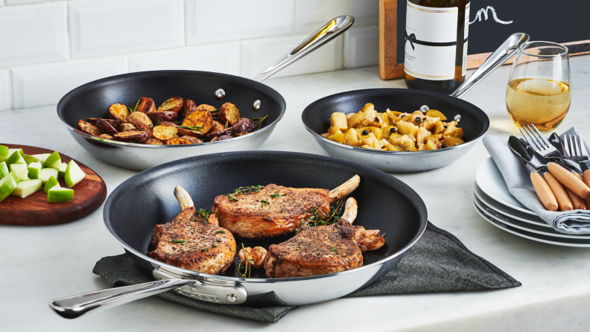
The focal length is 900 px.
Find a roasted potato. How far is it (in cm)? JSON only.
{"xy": [132, 136], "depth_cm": 103.6}
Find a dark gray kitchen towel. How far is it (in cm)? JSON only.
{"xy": [405, 279], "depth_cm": 85.4}
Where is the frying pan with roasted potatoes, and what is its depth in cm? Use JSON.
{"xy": [170, 122], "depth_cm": 114.3}
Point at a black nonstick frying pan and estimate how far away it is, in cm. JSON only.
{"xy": [225, 178], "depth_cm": 99.9}
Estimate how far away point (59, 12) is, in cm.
122.3
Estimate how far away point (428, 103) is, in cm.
119.3
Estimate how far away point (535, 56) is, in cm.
113.1
